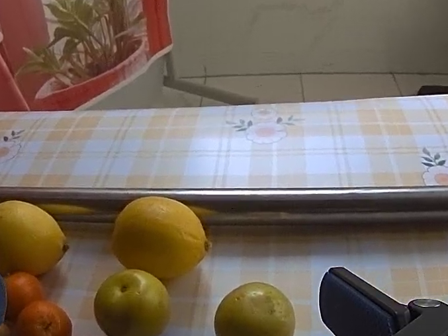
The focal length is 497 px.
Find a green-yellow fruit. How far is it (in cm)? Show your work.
Location: (131, 307)
Edges: (105, 280), (159, 334)
Apparent size = √((159 - 105)² + (334 - 280)²) = 76 px
Physical size ≈ 4.6 cm
Depth = focal length · physical size / apparent size = 497 · 4.6 / 76 = 30.1 cm
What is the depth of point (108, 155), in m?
0.466
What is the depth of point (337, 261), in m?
0.322
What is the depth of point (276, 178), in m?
0.402
